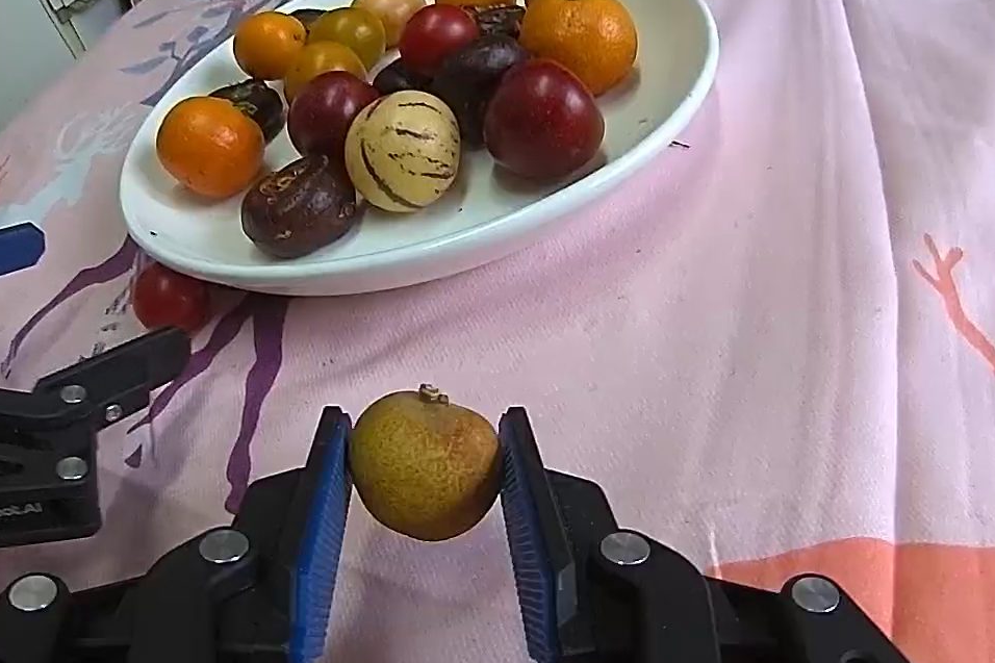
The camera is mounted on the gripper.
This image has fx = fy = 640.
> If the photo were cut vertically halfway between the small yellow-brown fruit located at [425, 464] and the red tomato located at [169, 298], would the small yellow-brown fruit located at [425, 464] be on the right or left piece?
right
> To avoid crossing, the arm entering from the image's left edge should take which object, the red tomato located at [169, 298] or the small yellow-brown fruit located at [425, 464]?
the red tomato
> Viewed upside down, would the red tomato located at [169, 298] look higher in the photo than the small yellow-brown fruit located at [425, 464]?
no
